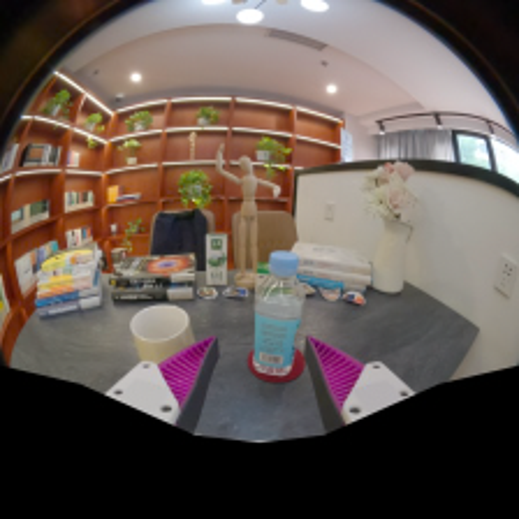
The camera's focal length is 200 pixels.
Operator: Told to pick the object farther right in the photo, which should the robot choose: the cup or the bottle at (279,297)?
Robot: the bottle
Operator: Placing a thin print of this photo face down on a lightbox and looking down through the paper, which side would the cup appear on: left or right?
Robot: right
